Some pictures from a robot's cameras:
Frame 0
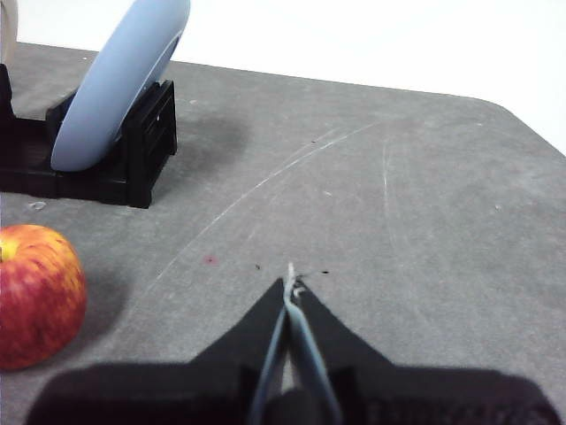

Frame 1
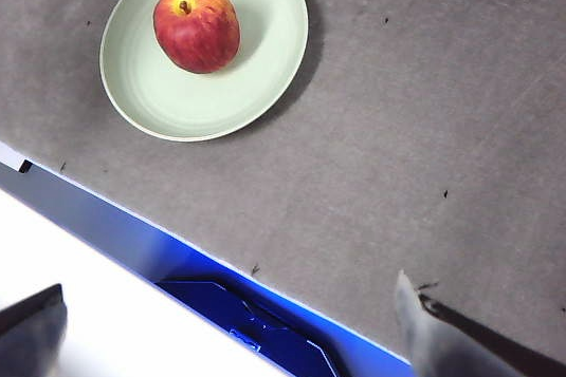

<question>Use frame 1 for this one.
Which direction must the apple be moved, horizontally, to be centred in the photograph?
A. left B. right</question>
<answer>B</answer>
